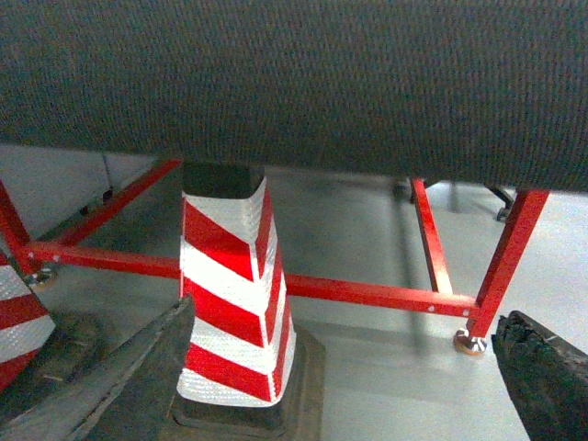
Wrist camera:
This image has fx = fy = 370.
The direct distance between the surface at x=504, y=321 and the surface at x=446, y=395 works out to 88 cm.
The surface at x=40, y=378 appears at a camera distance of 78 cm.
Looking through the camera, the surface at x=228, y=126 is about 12 cm away.
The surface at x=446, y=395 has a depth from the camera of 85 cm.
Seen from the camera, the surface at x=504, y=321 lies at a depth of 10 cm.
